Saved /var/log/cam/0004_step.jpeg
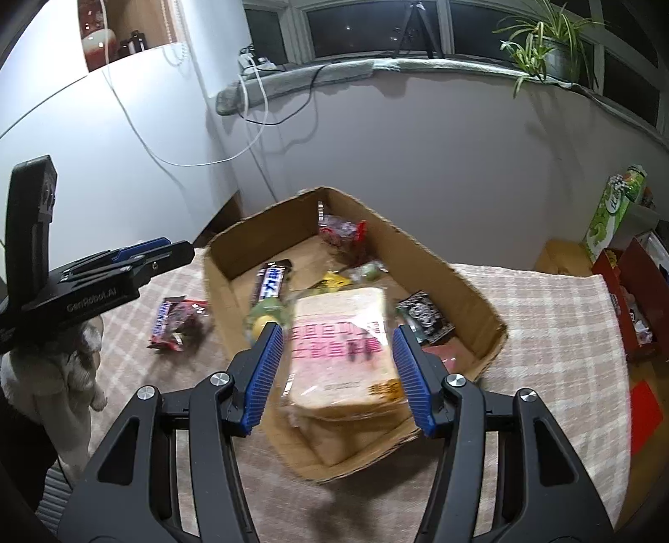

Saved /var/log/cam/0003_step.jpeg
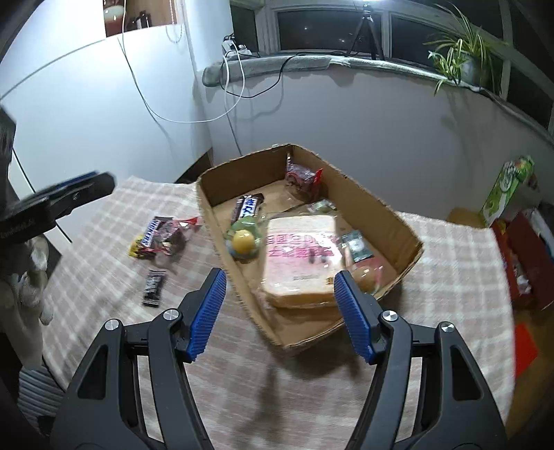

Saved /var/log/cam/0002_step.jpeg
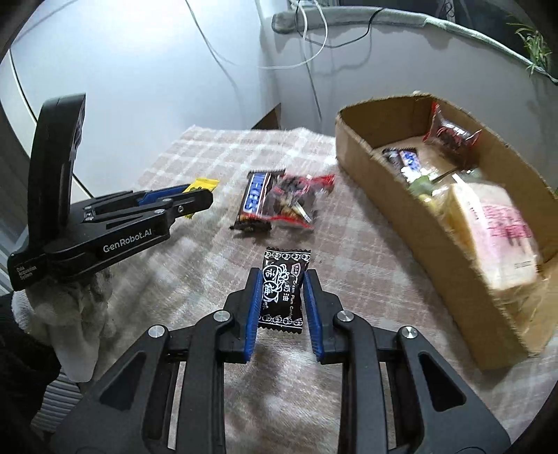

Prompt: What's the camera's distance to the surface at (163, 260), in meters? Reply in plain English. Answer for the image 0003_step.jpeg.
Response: Its depth is about 0.267 metres.

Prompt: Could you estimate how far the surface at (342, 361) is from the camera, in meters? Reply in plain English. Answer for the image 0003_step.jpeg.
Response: Approximately 0.163 metres.

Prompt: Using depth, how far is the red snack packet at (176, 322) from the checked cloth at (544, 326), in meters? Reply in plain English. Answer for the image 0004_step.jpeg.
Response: ~0.383 metres

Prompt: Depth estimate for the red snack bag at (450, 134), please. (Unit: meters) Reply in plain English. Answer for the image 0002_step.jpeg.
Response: About 0.168 metres.

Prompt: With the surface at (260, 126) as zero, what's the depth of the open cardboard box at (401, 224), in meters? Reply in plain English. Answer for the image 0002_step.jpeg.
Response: Depth difference is -0.571 metres.

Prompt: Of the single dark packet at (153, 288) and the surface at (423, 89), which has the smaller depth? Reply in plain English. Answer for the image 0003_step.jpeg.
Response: That's the single dark packet at (153, 288).

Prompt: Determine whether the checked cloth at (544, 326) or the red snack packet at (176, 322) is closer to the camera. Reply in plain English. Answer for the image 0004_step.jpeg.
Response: The checked cloth sits closer.

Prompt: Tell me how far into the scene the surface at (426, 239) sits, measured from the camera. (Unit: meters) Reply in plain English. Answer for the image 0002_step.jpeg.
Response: About 0.117 metres from the camera.

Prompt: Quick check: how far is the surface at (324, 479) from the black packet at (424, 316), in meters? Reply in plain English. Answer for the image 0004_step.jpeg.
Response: That's roughly 0.150 metres.

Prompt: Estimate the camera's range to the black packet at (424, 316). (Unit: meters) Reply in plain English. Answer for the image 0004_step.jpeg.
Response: Estimated at 0.208 metres.

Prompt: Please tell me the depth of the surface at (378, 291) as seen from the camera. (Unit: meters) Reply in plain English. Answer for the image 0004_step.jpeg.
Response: I'd estimate 0.222 metres.

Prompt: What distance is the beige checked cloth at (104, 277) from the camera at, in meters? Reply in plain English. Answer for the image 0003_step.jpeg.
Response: That's 0.245 metres.

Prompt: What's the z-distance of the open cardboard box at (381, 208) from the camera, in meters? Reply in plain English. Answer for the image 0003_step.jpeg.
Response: Close to 0.218 metres.

